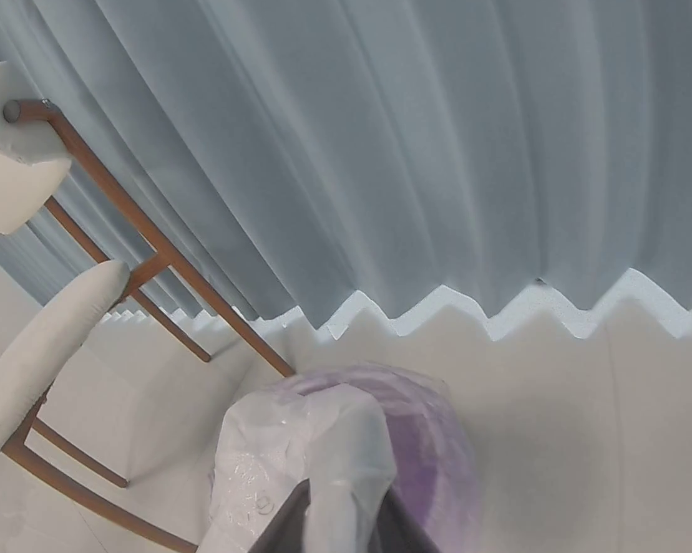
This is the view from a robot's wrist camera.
point (163,388) distance from lens (mm)	900
point (185,93) distance from lens (mm)	472
point (593,498) distance from lens (mm)	300
point (423,293) distance from lens (mm)	672
point (203,136) distance from lens (mm)	508
point (326,247) distance from lens (mm)	697
